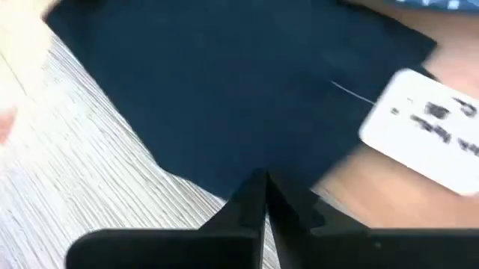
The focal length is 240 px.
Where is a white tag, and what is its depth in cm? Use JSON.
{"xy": [420, 127], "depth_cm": 10.7}
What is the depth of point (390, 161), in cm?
11.1
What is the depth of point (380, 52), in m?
0.115
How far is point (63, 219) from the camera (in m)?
0.196
